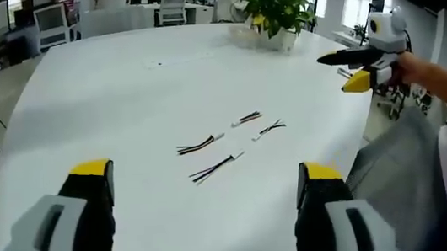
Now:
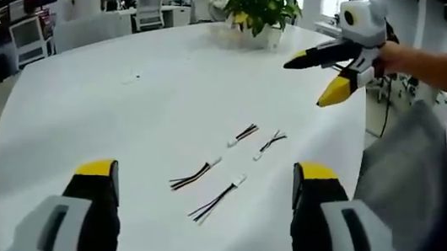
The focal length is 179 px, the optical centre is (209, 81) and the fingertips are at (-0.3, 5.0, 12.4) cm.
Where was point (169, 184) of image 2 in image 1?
[176, 150]
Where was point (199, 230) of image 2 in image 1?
[197, 189]
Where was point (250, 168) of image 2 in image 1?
[249, 146]
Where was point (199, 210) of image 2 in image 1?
[199, 173]
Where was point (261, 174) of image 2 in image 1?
[258, 152]
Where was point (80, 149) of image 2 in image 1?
[97, 121]
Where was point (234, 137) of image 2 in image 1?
[238, 119]
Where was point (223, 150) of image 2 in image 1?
[227, 128]
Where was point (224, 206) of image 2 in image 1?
[222, 173]
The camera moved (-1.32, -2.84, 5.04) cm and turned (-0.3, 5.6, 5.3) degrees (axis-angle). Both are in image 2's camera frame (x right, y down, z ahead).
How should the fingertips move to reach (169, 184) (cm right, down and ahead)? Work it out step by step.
In image 1: (176, 150)
Lens distortion: too large to triangulate
Depth by eye ≈ 21.5 cm
Right of the camera ≈ -5.5 cm
Down from the camera ≈ 14.5 cm
Offset = (right, down, depth) − fingertips = (-5.5, 14.5, 21.5) − (-0.3, 5.0, 12.4) = (-5.2, 9.5, 9.1) cm
Is that point where the fingertips would close? no
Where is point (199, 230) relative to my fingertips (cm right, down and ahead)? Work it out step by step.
In image 1: (197, 189)
Lens distortion: too large to triangulate
Depth by eye ≈ 15.6 cm
Right of the camera ≈ -1.2 cm
Down from the camera ≈ 17.7 cm
Offset = (right, down, depth) − fingertips = (-1.2, 17.7, 15.6) − (-0.3, 5.0, 12.4) = (-0.9, 12.7, 3.2) cm
Is that point where the fingertips would close? no
